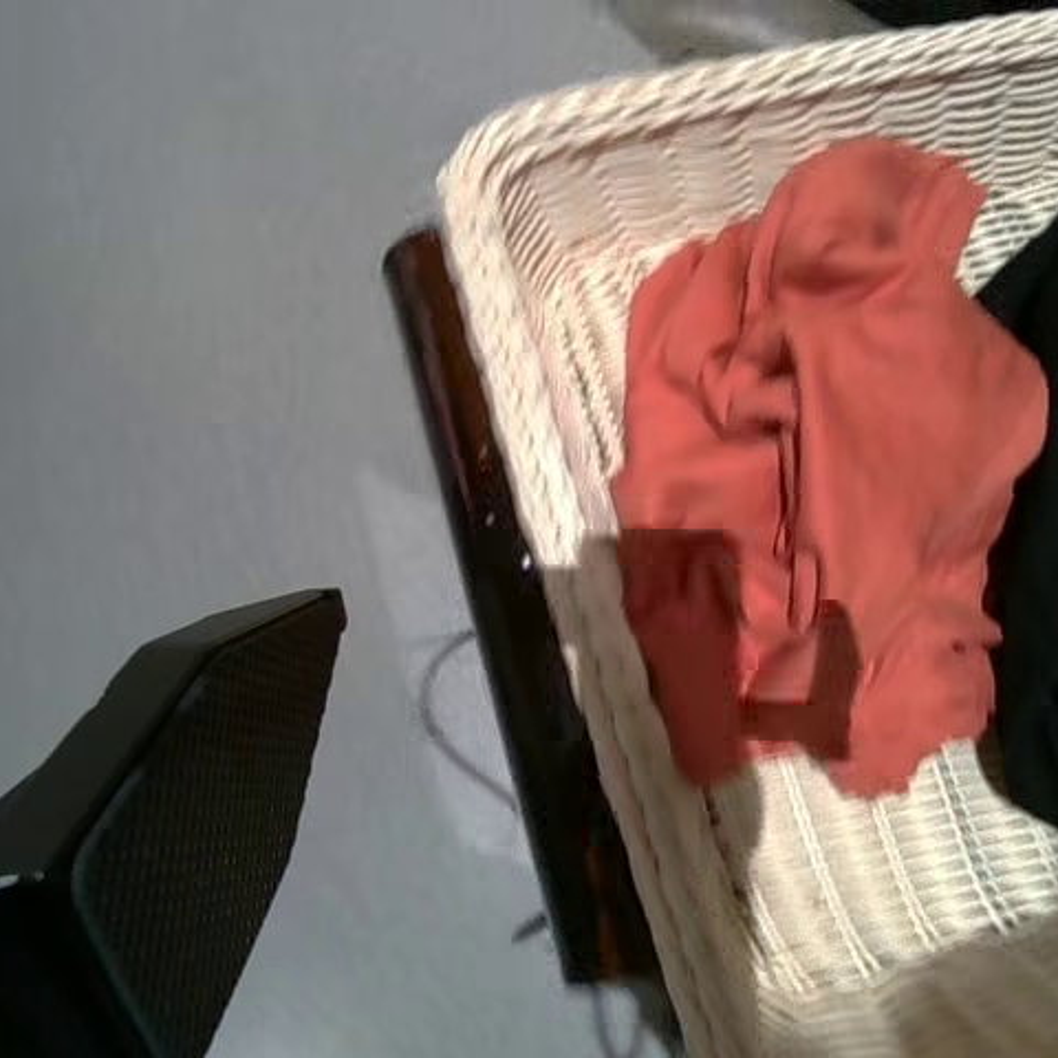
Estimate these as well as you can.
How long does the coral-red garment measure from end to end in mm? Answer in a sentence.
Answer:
The actual length of the coral-red garment is close to 206 millimeters.
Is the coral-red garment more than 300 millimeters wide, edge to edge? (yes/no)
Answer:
No.
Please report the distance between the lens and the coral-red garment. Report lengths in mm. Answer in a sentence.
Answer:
The distance from the camera to the coral-red garment is 235 millimeters.
